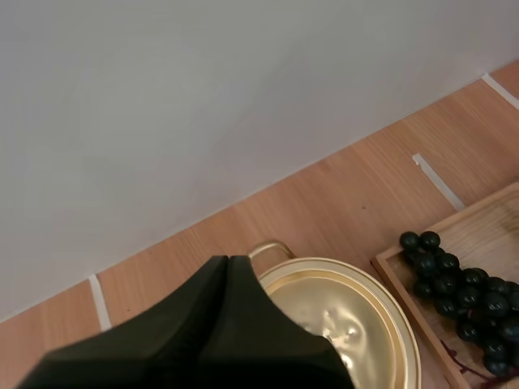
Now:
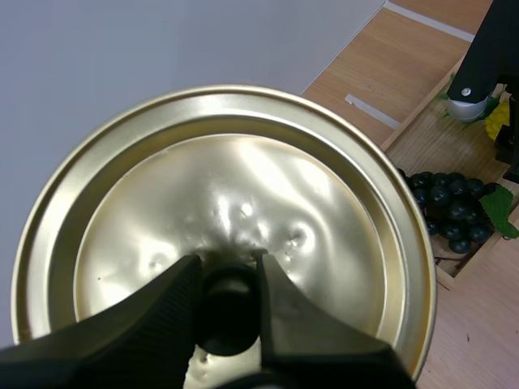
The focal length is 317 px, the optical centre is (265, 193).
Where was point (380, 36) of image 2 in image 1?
[469, 107]
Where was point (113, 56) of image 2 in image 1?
[220, 33]
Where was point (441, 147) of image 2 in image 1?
[501, 247]
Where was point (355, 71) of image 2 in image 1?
[432, 133]
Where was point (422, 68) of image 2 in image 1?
[504, 156]
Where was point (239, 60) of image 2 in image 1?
[333, 82]
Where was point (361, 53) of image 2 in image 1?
[443, 117]
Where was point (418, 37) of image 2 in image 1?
[509, 123]
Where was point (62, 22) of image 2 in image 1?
out of view
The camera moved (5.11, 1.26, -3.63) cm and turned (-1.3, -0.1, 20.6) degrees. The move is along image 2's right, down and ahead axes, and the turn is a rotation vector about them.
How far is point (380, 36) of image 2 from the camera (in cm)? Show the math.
Same point in image 1: (469, 107)
Lens distortion: small
Corrected for the turn = (469, 107) rotated by (1.3, 0.1, -20.6) degrees = (427, 32)
Parallax in x = 427 - 380 = 47 px
Pixels from centre = 427 - 265 = 162 px
Depth = (focal length * move right - pixels from centre * move ahead) / parallax = (317 * 5.11 - 162 * (-3.63)) / 47 = (1619.87 - (-588.06)) / 47 = 2207.93 / 47 = 47.0 cm
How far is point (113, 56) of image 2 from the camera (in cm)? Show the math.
Same point in image 1: (220, 33)
Lens distortion: small
Corrected for the turn = (220, 33) rotated by (1.3, 0.1, -20.6) degrees = (165, 50)
Parallax in x = 165 - 113 = 52 px
Pixels from centre = 165 - 265 = -100 px
Depth = (focal length * move right - pixels from centre * move ahead) / parallax = (317 * 5.11 - (-100) * (-3.63)) / 52 = (1619.87 - 363) / 52 = 1256.87 / 52 = 24.2 cm
